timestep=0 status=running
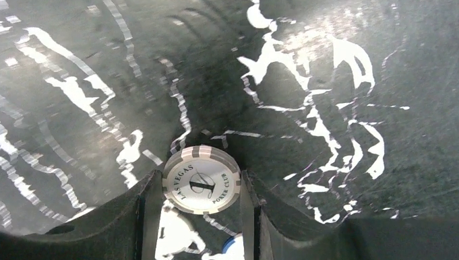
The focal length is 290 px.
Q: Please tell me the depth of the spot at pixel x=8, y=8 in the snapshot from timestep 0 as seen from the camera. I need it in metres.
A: 0.12
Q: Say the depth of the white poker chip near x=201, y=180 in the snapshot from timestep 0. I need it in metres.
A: 0.14
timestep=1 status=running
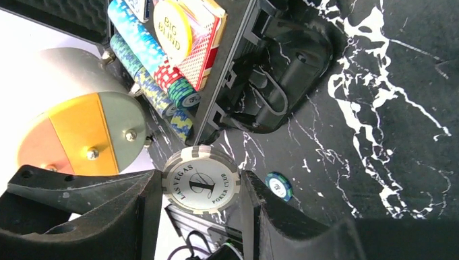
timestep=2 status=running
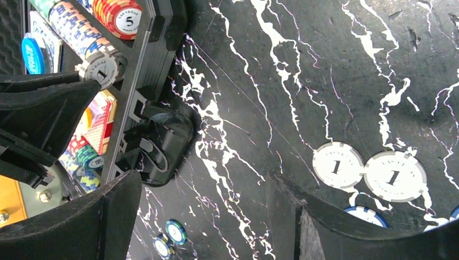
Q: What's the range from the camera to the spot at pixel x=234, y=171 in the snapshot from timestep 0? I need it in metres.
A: 0.14
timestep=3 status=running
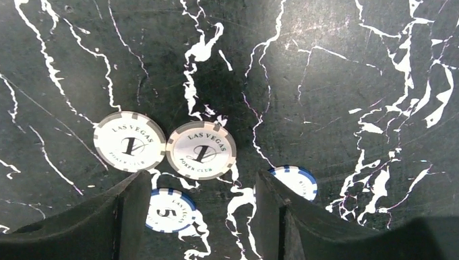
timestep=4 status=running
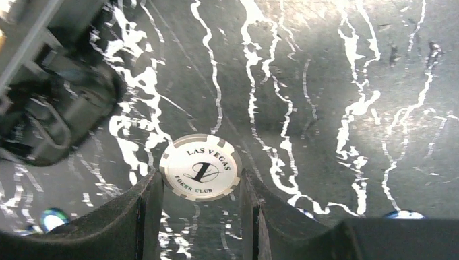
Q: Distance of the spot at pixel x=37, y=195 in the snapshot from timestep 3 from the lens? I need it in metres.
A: 0.18
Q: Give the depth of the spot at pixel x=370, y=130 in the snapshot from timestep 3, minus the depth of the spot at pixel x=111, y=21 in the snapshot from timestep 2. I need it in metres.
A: -0.09
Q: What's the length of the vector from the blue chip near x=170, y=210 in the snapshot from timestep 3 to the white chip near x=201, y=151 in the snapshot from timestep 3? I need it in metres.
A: 0.05
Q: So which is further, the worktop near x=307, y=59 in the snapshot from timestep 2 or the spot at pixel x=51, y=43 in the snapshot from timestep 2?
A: spot at pixel x=51, y=43 in the snapshot from timestep 2
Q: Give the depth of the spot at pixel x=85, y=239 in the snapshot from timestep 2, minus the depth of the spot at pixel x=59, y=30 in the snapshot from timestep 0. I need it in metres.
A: -0.04
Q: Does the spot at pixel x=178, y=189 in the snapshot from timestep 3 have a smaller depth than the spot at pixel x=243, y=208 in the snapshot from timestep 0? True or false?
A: false
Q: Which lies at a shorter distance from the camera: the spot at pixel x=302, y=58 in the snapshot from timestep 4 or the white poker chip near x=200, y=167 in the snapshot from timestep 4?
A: white poker chip near x=200, y=167 in the snapshot from timestep 4
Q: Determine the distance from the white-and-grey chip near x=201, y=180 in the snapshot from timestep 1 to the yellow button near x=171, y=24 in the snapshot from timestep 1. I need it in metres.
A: 0.16
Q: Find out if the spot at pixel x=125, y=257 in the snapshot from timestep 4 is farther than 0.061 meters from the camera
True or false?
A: true
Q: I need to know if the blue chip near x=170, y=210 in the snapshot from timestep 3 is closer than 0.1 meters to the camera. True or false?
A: false
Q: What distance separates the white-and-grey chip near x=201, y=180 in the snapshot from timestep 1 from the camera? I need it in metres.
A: 0.14
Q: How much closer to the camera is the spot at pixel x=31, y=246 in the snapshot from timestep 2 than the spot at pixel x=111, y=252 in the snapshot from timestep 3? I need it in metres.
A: 0.03
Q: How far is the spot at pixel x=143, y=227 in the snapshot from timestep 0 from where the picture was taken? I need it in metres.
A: 0.11
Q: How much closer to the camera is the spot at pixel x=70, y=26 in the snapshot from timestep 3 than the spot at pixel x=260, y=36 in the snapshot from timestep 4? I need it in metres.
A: 0.08
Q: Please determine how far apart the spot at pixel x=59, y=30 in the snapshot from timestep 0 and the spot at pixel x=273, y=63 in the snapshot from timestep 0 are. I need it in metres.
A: 0.09
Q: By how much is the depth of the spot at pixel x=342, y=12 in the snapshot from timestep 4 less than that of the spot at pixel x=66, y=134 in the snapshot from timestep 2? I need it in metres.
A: 0.06
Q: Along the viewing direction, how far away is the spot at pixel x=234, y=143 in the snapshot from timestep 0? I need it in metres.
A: 0.15
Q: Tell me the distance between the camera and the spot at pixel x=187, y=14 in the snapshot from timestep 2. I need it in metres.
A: 0.28
